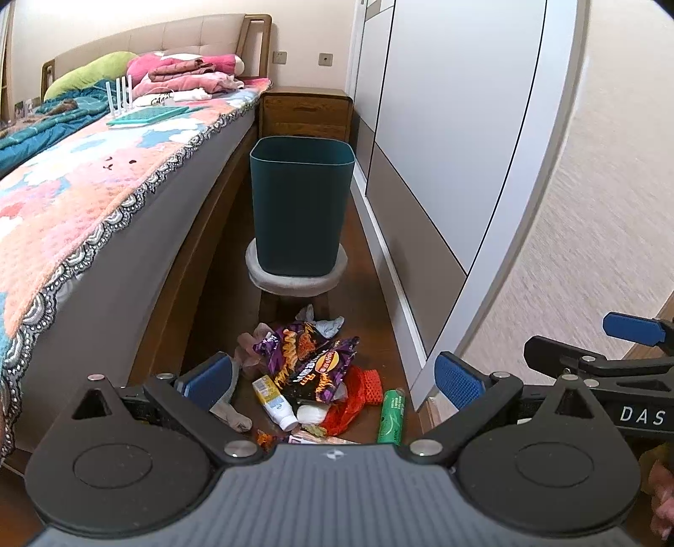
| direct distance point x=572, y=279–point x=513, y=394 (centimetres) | 28.7 |
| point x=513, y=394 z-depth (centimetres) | 7.7 |
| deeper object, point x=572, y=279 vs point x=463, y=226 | point x=463, y=226 |
